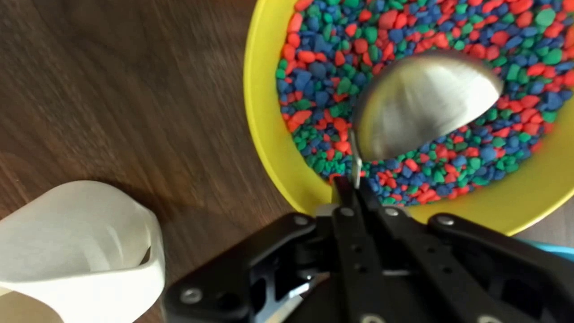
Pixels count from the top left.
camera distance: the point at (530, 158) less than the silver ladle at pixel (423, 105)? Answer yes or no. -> no
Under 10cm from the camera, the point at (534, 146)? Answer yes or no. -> no
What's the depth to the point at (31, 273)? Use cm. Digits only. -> 14.4
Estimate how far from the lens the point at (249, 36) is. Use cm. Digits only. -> 13.7
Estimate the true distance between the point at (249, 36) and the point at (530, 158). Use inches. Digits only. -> 6.3
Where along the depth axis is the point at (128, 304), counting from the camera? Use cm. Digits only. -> 16.4
